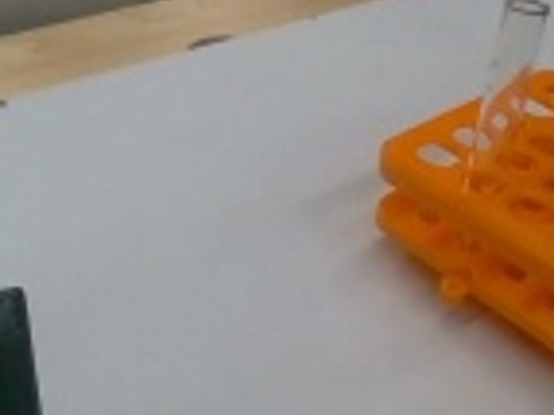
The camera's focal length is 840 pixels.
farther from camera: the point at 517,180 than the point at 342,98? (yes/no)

no

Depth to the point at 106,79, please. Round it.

approximately 46 cm

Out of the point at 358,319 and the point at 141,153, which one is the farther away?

the point at 141,153

